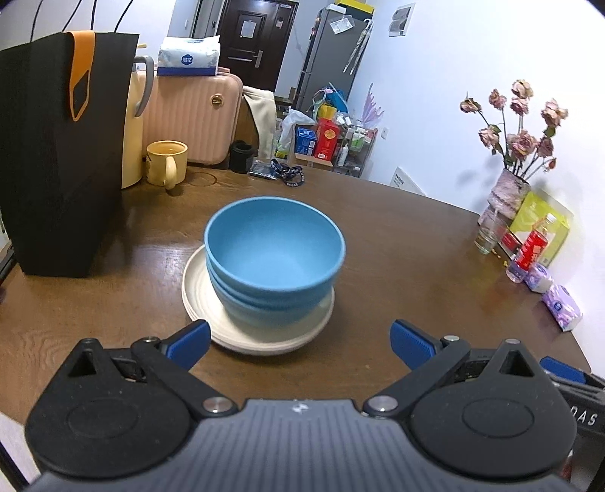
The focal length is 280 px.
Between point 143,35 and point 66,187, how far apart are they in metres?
2.654

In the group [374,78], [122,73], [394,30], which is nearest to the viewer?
[122,73]

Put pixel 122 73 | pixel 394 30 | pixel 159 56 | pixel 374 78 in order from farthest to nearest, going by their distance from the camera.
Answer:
pixel 374 78 > pixel 394 30 > pixel 159 56 > pixel 122 73

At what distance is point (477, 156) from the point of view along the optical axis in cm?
106.1

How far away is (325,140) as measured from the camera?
2015 mm

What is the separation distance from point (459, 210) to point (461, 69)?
90.3 centimetres

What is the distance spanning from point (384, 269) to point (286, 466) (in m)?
0.507

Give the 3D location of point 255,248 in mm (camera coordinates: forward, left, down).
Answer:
(354, 59, -6)

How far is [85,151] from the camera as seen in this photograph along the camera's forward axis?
0.901 ft

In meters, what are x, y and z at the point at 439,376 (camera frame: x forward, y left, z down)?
(0.070, -0.040, 0.036)

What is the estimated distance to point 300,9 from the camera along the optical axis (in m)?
3.323

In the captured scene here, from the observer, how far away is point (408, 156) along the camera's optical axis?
64.96 inches

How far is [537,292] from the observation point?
640 mm

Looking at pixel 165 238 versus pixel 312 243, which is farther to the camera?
pixel 165 238

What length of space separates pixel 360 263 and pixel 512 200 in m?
0.694

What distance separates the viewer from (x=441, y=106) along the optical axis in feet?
4.322

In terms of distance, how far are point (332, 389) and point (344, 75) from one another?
3275 mm

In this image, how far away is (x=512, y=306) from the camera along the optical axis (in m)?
0.543

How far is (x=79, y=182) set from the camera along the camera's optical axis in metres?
0.277

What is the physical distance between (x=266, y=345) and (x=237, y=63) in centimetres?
499.4

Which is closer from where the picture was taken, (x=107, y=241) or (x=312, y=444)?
(x=312, y=444)

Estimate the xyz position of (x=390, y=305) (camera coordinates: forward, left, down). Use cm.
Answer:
(44.6, -14.6, 8.7)

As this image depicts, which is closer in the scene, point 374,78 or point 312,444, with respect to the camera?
point 312,444
